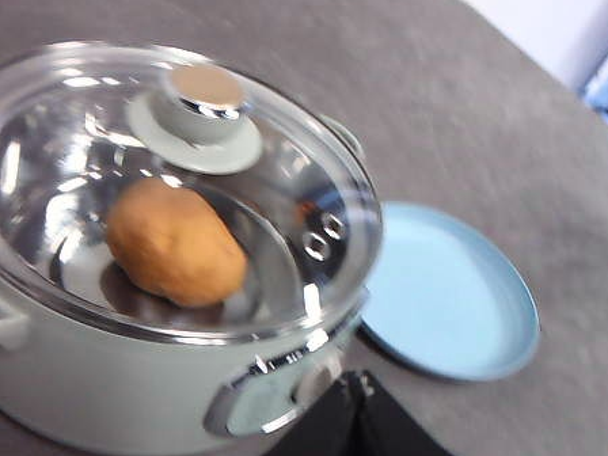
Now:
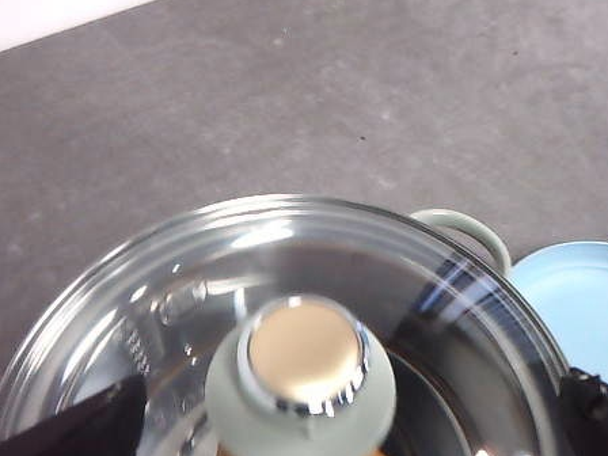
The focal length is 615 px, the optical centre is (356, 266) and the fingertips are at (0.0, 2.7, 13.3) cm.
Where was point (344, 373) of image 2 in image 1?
[225, 107]
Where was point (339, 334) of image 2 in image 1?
[230, 90]
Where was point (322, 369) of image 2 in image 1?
[213, 100]
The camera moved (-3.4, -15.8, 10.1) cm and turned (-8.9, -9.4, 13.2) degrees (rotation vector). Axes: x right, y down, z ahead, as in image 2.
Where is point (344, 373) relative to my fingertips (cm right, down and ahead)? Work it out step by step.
Same point in image 1: (225, 107)
Lens distortion: small
Corrected for the turn = (225, 107) rotated by (8.9, 9.4, -13.2) degrees = (279, 31)
Parallax in y = 31 - 373 = -342 px
Pixels from centre = 31 - 266 = -235 px
Depth = (focal length · move down - pixels from centre · move ahead) / parallax = (615 · (-15.8) - (-235) · 10.1) / (-342) = (-9717 - (-2373.5)) / (-342) = -7343.5 / (-342) = 21.5 cm
Right of the camera = (x - centre x) · depth / focal length = (344 - 356) · 21.5 / 615 = -0.4 cm
Down from the camera = (y - centre y) · depth / focal length = (373 - 266) · 21.5 / 615 = 3.7 cm
Offset = (right, down, depth) - fingertips = (-0.4, 3.7, 21.5) - (0.0, 2.7, 13.3) = (-0.4, 1.0, 8.2) cm
Is that point where the fingertips would close? no
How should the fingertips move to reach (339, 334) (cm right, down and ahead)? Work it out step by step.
Same point in image 1: (230, 90)
Lens distortion: small
Corrected for the turn = (230, 90) rotated by (8.9, 9.4, -13.2) degrees = (279, 11)
Parallax in y = 11 - 334 = -323 px
Pixels from centre = 11 - 266 = -255 px
Depth = (focal length · move down - pixels from centre · move ahead) / parallax = (615 · (-15.8) - (-255) · 10.1) / (-323) = (-9717 - (-2575.5)) / (-323) = -7141.5 / (-323) = 22.1 cm
Right of the camera = (x - centre x) · depth / focal length = (339 - 356) · 22.1 / 615 = -0.6 cm
Down from the camera = (y - centre y) · depth / focal length = (334 - 266) · 22.1 / 615 = 2.4 cm
Offset = (right, down, depth) - fingertips = (-0.6, 2.4, 22.1) - (0.0, 2.7, 13.3) = (-0.6, -0.3, 8.8) cm
Is that point where the fingertips would close? no
